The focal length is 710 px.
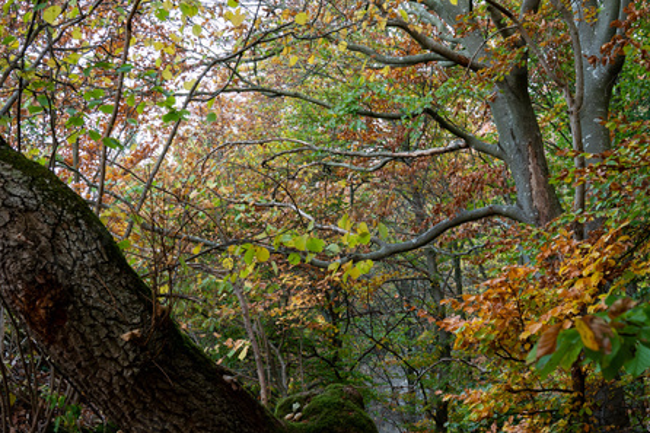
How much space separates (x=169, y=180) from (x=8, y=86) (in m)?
4.61

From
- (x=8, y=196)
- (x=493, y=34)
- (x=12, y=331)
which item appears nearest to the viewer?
(x=8, y=196)

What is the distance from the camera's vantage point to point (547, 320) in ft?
12.4

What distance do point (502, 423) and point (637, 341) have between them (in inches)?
324

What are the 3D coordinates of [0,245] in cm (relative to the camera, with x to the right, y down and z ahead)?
(-187, 19, 464)

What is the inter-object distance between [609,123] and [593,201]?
242 cm

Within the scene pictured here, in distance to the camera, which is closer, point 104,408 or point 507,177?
point 104,408

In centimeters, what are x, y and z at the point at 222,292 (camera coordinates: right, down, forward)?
(-121, 96, 915)

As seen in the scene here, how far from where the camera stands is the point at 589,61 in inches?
355

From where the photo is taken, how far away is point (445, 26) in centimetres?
1064

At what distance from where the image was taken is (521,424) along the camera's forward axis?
709 cm

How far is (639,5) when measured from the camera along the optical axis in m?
8.11

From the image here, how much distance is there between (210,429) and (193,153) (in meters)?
7.82

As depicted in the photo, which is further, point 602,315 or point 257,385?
point 257,385

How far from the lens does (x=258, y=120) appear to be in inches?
626

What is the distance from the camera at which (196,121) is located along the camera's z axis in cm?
1396

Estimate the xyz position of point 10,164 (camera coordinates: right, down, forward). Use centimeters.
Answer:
(-186, -30, 478)

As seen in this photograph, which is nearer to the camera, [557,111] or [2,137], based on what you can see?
[2,137]

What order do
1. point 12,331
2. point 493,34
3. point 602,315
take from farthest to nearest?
point 493,34, point 12,331, point 602,315

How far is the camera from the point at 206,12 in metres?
8.73

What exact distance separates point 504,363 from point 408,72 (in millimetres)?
5069

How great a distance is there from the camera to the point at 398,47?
1147 centimetres

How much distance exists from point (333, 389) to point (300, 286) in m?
5.17
